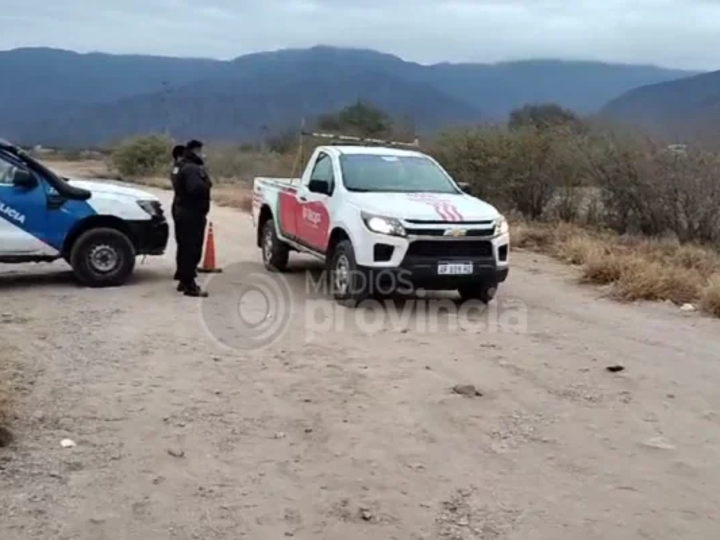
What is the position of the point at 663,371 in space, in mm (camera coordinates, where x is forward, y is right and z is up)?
(7934, 2448, -821)

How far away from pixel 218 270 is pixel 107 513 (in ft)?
27.1

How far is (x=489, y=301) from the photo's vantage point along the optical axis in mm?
10929

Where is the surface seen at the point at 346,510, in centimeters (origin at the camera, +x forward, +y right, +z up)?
(501, -7, -123)

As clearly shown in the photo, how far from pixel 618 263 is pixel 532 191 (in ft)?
26.3

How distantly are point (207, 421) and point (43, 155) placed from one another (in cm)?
7020

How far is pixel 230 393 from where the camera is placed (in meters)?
7.03

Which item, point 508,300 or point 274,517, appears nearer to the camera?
point 274,517

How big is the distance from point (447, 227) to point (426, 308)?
102 cm

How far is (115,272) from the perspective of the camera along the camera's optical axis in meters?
11.5

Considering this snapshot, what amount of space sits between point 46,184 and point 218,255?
4.02m

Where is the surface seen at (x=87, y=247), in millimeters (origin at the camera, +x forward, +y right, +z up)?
(11329, -3147, 257)

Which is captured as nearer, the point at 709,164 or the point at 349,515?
the point at 349,515

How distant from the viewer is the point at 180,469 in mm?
5511

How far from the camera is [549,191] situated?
20.1 m

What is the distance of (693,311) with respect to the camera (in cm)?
1069

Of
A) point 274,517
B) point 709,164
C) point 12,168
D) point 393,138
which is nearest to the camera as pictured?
point 274,517

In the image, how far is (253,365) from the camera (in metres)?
7.89

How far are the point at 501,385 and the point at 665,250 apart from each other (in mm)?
8540

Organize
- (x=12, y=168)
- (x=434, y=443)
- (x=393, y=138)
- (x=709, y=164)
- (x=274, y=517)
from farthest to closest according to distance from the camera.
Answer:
(x=393, y=138)
(x=709, y=164)
(x=12, y=168)
(x=434, y=443)
(x=274, y=517)

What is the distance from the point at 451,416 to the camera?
6.57 meters

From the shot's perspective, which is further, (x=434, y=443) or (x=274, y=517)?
(x=434, y=443)

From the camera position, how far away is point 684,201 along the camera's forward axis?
16.8m
